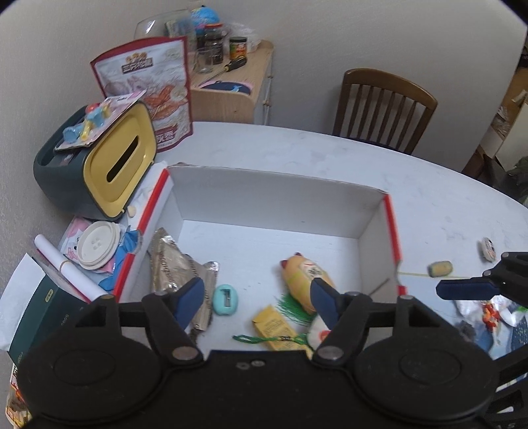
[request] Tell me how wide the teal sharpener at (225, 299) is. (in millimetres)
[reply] 31 millimetres, roughly.
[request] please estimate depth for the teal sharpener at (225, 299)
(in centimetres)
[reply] Somewhere near 29.3 centimetres.
